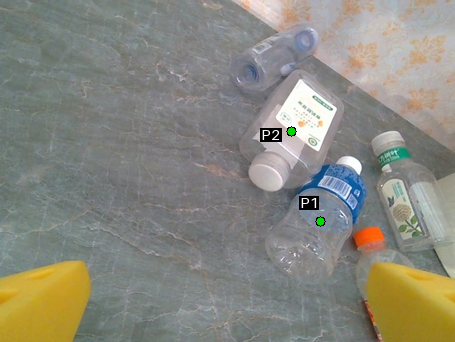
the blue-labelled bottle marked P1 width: 6 centimetres
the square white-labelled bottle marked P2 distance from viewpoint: 30 centimetres
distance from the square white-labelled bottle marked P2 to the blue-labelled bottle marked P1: 10 centimetres
